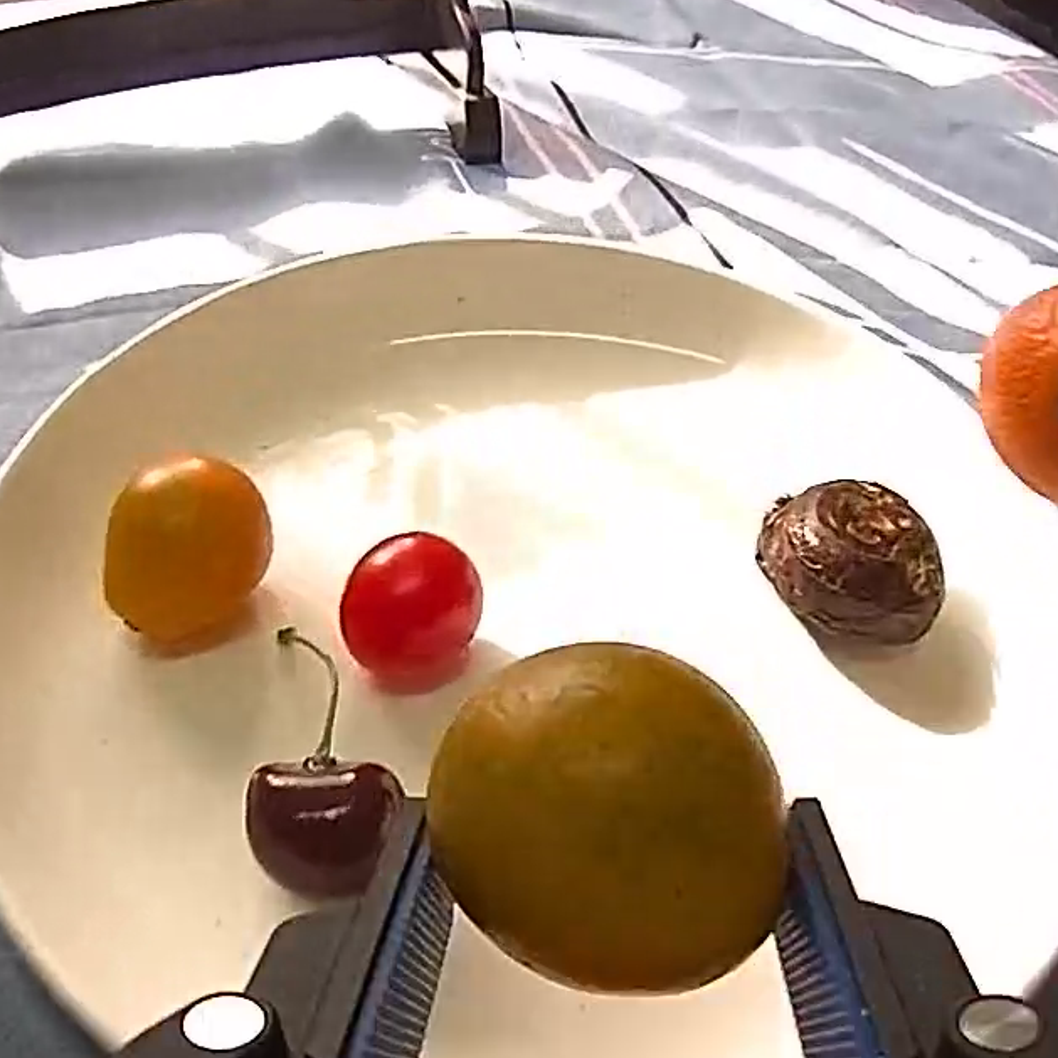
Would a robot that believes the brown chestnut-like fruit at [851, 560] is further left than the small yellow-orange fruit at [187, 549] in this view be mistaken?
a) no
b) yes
b)

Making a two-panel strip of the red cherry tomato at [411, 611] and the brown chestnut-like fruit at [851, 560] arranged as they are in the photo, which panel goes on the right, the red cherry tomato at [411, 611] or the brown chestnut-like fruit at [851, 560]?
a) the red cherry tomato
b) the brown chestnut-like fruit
b)

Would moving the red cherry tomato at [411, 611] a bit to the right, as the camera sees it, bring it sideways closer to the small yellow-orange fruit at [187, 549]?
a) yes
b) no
b)

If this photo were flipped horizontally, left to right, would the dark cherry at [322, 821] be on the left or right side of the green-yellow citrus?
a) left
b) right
b)

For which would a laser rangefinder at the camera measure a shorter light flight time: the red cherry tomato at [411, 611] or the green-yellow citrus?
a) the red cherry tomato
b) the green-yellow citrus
b)

